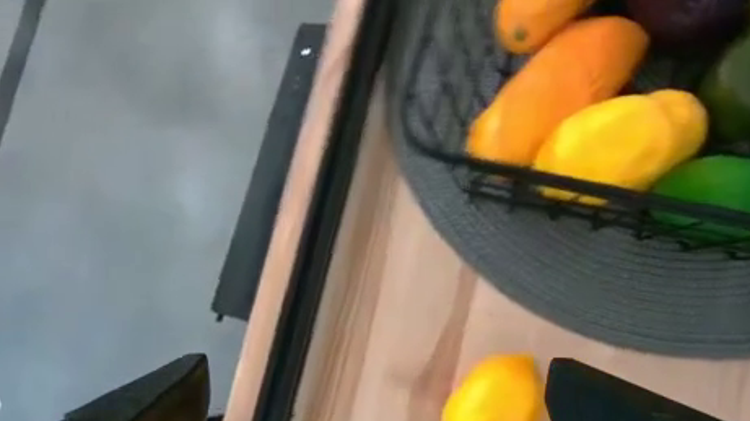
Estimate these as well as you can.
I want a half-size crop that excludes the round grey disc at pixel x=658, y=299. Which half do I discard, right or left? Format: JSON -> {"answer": "right"}
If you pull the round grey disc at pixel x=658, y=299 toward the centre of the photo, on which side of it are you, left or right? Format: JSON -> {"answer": "left"}
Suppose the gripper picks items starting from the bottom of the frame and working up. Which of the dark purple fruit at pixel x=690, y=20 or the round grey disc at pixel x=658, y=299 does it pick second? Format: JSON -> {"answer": "the dark purple fruit"}
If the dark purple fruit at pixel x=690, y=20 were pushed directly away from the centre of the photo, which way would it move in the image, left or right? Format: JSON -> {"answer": "right"}
